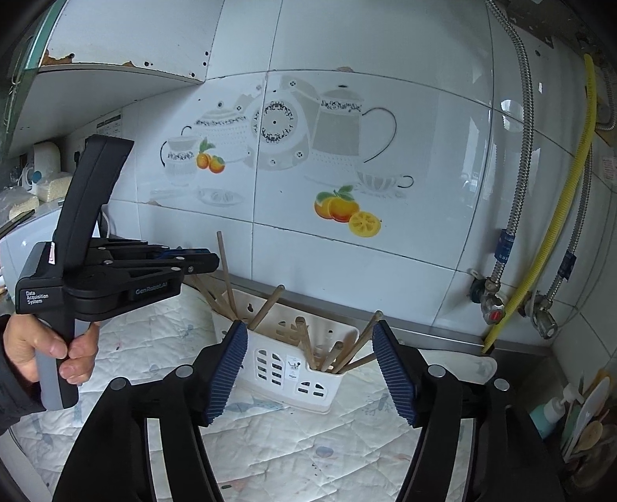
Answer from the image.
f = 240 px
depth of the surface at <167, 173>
Roughly 40.3 centimetres
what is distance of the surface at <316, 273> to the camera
Roughly 38.6 centimetres
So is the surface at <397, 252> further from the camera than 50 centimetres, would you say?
No
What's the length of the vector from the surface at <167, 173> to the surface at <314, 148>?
Roughly 29.9 centimetres
